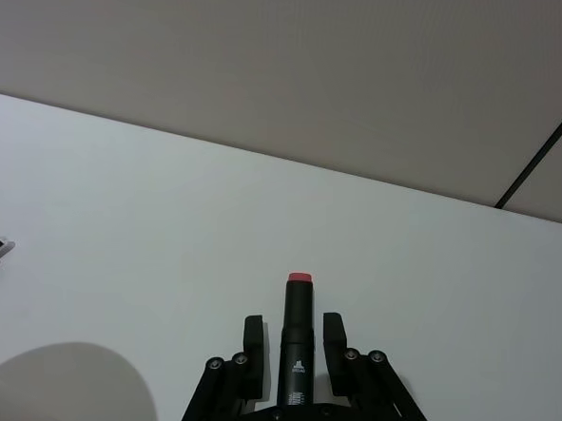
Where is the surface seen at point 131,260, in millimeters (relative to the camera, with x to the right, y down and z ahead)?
(-88, 30, 220)

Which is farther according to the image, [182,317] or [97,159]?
[97,159]

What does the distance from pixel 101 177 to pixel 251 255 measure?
4.60 inches

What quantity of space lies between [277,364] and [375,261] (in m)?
0.08

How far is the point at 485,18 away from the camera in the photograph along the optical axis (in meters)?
0.15

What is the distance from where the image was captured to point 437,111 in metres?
0.19

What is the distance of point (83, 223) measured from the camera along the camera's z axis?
23.2 centimetres

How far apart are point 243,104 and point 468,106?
124 mm

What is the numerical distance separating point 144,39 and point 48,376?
0.18 m

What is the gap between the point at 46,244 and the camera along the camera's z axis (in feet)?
0.74

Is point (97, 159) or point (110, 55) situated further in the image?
point (97, 159)

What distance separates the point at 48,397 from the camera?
0.18 meters

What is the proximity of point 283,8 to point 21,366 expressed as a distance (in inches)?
8.57

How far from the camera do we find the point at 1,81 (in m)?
0.28

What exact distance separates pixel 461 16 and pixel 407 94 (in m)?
0.04

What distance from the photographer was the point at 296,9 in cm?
17.3

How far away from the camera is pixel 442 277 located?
0.21 meters

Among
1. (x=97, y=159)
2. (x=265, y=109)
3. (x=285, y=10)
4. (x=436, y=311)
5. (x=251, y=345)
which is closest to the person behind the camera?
(x=251, y=345)

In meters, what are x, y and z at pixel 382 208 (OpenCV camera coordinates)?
(0.064, -0.001, 0.234)

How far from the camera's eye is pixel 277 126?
23.6 centimetres

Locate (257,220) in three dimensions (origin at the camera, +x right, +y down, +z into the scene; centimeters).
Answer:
(-1.5, 0.6, 23.3)

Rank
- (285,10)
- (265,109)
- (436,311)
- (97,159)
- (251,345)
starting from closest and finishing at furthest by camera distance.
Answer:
(251,345) < (285,10) < (436,311) < (265,109) < (97,159)
